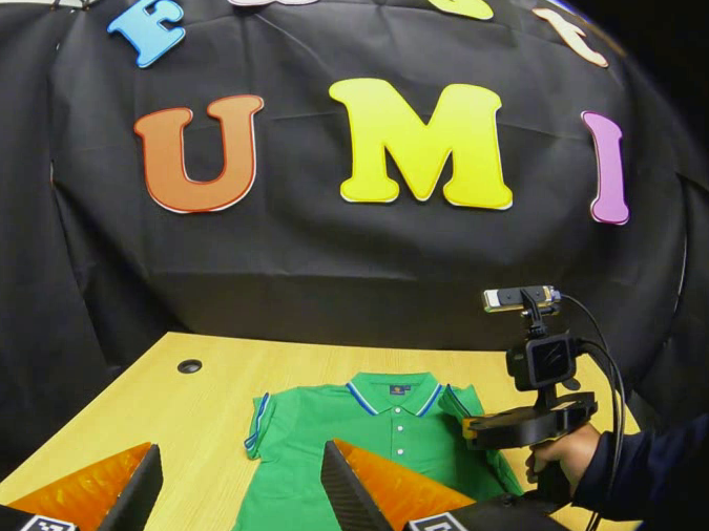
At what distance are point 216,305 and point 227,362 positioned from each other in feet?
0.50

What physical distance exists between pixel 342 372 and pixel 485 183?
1.625 ft

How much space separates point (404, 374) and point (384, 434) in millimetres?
180

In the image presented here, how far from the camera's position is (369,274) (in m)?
0.65

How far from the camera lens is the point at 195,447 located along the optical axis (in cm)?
36.8

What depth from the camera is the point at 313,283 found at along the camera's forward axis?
660 millimetres

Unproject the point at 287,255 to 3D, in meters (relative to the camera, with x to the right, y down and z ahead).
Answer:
(-0.130, -0.023, 0.649)

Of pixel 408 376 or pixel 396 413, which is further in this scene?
pixel 408 376

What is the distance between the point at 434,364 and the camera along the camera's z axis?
641 mm

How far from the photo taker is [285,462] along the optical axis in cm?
36.9

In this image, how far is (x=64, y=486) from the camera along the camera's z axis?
0.186 feet

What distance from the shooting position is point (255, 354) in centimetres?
64.7

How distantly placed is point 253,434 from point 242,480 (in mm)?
81

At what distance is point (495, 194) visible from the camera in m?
0.60

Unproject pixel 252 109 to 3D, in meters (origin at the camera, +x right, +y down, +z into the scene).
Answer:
(-0.175, -0.366, 0.594)

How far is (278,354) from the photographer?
655 mm

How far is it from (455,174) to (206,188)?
48.7 centimetres

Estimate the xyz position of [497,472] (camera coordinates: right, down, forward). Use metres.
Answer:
(0.226, 0.294, 0.350)

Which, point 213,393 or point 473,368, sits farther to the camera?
point 473,368

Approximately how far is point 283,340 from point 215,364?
0.17m
